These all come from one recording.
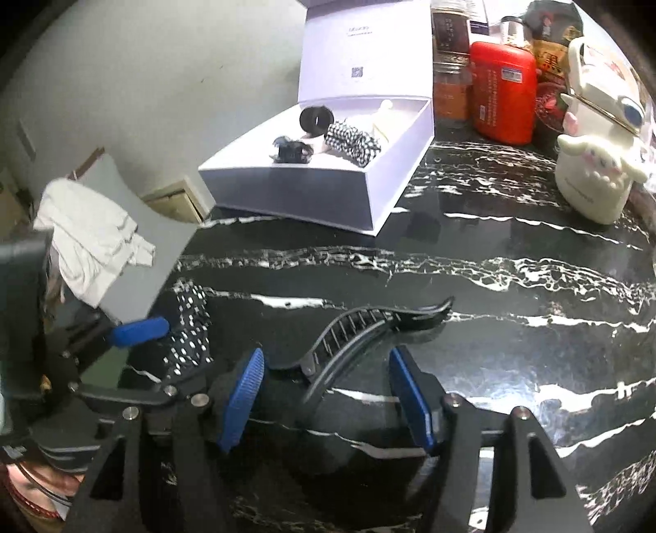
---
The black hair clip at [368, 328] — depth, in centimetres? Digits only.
14.1

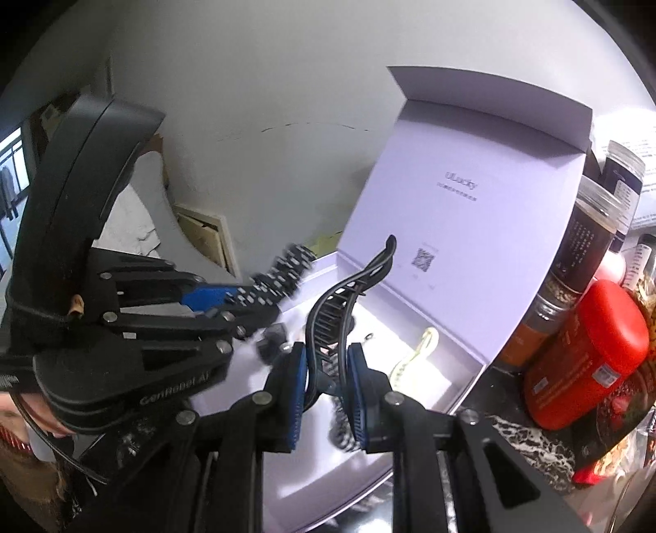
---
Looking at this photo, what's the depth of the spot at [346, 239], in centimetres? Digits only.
30.4

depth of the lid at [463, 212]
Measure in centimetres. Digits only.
20.3

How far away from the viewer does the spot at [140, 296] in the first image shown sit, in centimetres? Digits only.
62.9

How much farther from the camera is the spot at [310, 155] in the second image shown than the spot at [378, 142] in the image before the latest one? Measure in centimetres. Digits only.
20.9

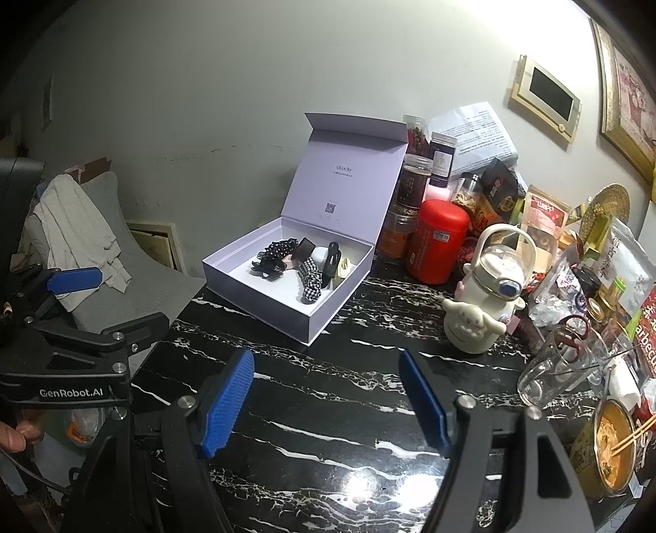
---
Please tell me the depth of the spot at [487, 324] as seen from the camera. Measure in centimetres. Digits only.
27.3

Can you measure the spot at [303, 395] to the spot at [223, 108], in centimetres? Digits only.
74.1

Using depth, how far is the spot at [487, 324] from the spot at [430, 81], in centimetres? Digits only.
54.9

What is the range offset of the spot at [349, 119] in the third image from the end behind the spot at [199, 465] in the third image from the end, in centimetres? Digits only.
23.5

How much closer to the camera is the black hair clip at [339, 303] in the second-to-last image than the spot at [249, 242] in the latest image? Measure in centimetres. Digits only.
35.2

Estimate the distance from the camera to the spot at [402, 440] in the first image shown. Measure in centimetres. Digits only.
10.7

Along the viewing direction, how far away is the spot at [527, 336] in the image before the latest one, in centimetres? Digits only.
19.5

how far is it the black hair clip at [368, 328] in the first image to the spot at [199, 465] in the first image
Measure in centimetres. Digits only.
11.2

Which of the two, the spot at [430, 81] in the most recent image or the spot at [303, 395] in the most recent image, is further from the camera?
spot at [430, 81] in the most recent image

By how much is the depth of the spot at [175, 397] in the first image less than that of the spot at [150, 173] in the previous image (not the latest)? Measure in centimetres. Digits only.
52.4

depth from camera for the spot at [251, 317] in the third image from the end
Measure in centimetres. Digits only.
17.7

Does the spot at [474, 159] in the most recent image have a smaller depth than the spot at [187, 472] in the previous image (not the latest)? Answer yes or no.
No.

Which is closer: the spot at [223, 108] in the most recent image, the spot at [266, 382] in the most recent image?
spot at [266, 382] in the most recent image

